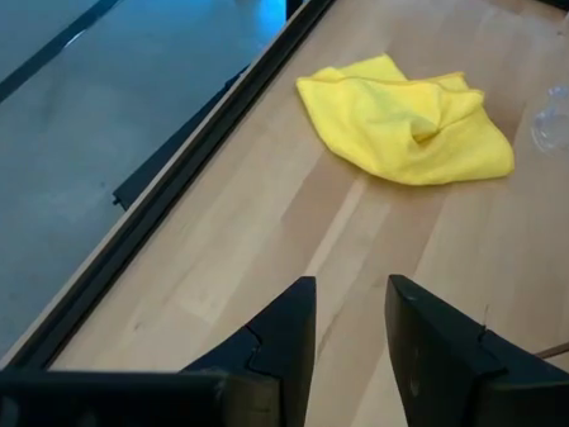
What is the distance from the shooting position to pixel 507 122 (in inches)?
18.83

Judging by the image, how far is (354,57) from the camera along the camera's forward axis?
52.7 centimetres

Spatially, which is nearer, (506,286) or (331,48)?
(506,286)

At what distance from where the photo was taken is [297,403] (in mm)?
71

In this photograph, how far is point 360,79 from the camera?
0.478m

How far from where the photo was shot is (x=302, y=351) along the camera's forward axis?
7.2 centimetres

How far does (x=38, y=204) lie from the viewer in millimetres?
1419

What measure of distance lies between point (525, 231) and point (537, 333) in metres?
0.107

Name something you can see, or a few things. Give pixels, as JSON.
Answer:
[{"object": "clear glass tumbler", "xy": [565, 117]}]

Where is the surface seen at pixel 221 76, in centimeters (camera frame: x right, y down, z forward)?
(-25.0, -54.7, 167.5)

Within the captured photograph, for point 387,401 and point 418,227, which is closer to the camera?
point 387,401

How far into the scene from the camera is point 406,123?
1.305ft

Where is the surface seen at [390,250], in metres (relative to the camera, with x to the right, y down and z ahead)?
(0.106, 0.036, 0.400)

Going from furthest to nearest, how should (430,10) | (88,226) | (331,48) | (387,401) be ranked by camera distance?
1. (88,226)
2. (430,10)
3. (331,48)
4. (387,401)

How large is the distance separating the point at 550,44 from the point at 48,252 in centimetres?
140.7

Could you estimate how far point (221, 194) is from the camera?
42.9 cm

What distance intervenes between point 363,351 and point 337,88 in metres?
0.296
